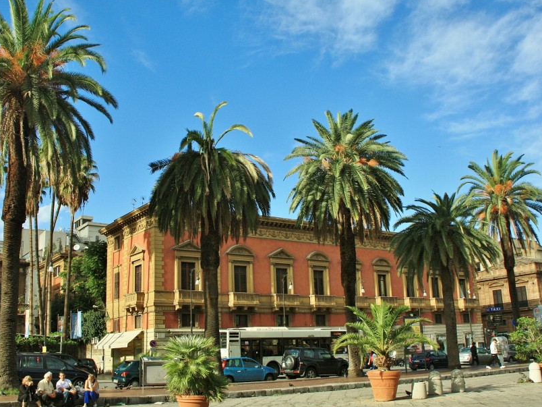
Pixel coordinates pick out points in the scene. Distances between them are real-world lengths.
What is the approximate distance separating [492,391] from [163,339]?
24358 millimetres

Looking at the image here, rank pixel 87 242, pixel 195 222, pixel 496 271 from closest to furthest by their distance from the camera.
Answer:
pixel 195 222 < pixel 87 242 < pixel 496 271

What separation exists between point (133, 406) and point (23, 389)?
3.34 m

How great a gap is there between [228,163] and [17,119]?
9.21 meters

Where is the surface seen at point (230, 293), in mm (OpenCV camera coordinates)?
(-2873, 6416, 42205)

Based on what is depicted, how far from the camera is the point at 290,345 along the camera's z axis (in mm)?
36320

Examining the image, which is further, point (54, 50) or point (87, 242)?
point (87, 242)

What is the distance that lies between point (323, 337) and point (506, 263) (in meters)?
12.3

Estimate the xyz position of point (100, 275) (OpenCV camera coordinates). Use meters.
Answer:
(-14.59, 6.16, 50.07)

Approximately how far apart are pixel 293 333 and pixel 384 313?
61.2 ft

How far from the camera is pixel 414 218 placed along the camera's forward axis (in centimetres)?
3278

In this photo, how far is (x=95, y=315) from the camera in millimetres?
47439

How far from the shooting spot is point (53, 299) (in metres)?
58.5

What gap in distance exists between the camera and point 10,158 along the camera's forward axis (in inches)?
886

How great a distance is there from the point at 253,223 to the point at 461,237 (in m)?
11.6

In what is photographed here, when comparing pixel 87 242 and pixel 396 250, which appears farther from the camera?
pixel 87 242

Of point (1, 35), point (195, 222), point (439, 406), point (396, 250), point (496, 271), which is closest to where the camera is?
point (439, 406)

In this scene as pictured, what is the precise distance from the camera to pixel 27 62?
21.9m

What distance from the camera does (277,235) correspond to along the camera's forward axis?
46515 mm

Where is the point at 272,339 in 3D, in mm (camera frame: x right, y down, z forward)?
(98, 8167, 35633)

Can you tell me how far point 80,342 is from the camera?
48.0 metres

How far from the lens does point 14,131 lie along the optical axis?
72.4 ft
